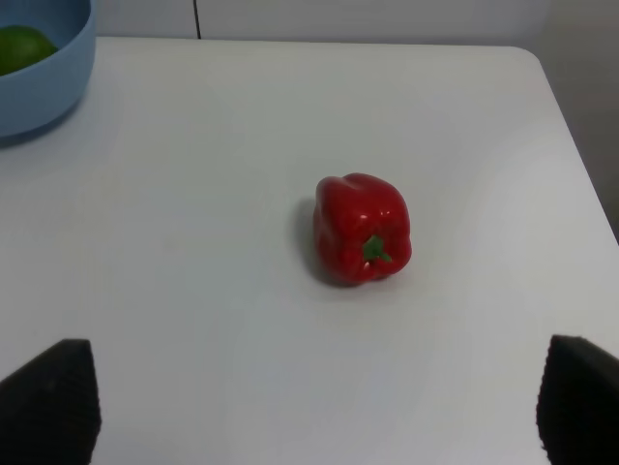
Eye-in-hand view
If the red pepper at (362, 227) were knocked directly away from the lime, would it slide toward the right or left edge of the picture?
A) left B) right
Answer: B)
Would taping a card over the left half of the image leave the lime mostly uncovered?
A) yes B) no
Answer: B)
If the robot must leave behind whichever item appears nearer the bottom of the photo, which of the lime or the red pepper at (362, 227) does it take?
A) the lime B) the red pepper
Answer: A)
